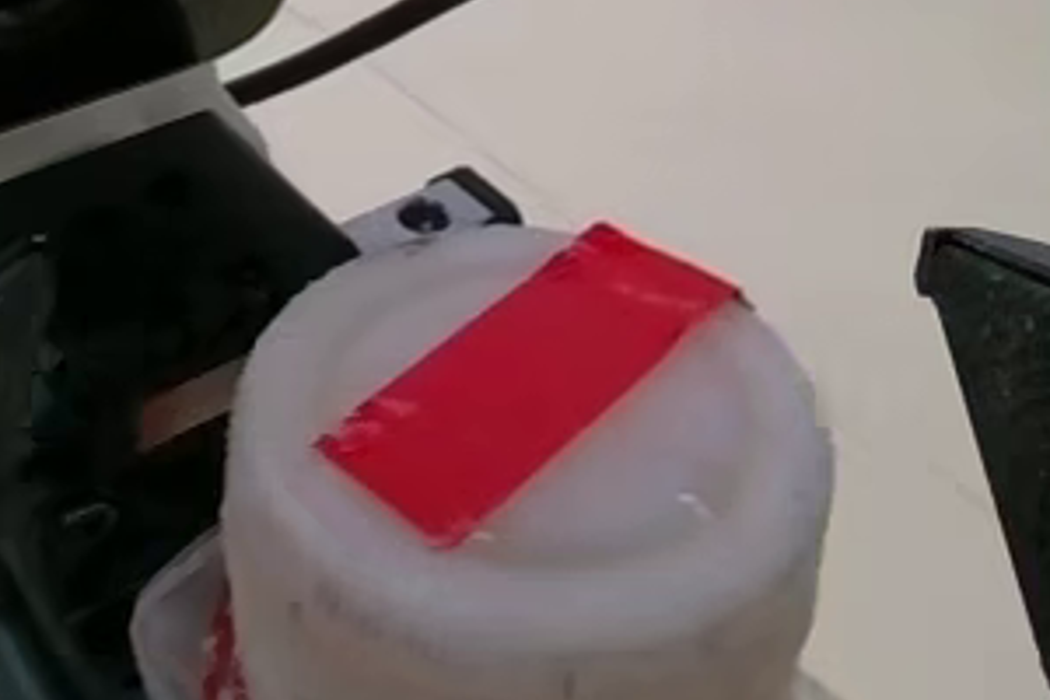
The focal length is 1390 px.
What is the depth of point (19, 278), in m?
0.092
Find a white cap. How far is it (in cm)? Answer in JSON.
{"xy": [544, 691], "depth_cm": 7.9}
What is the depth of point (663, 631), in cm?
8.1
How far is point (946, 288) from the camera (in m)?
0.096
